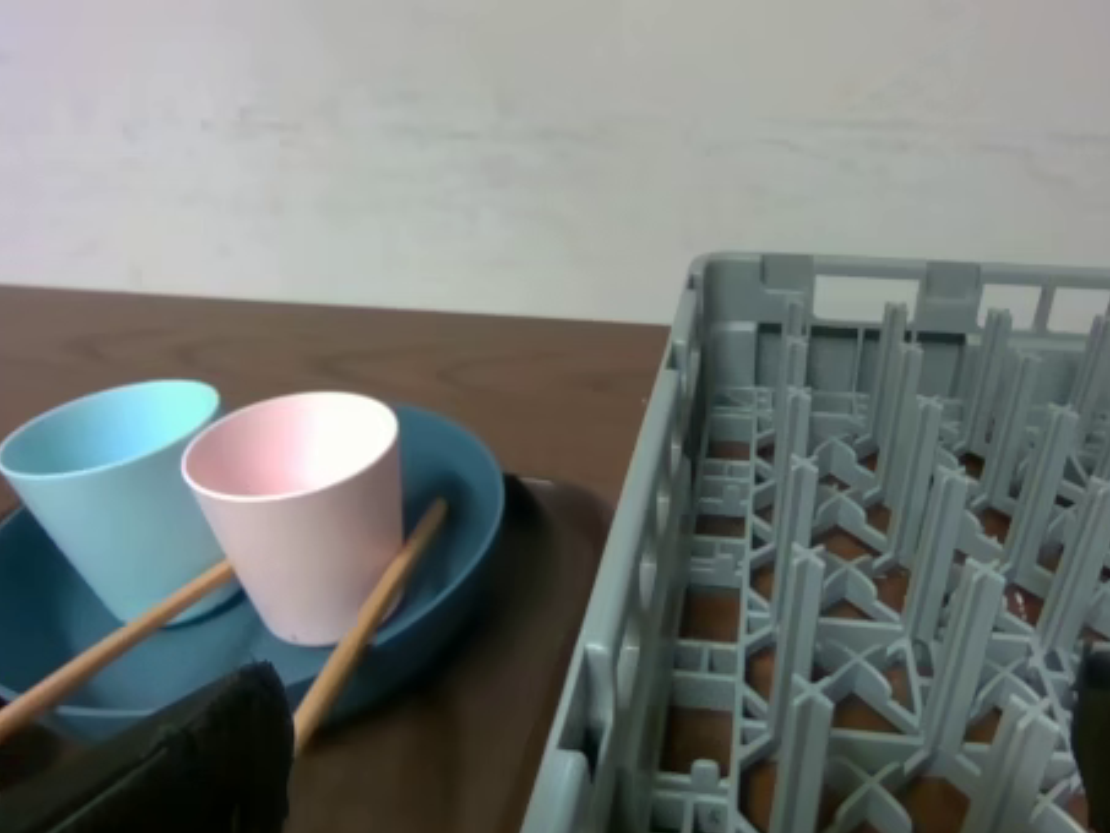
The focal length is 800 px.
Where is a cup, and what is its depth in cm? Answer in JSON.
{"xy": [292, 464], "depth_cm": 32.3}
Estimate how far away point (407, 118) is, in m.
0.576
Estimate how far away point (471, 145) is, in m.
0.579
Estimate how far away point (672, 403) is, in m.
0.314
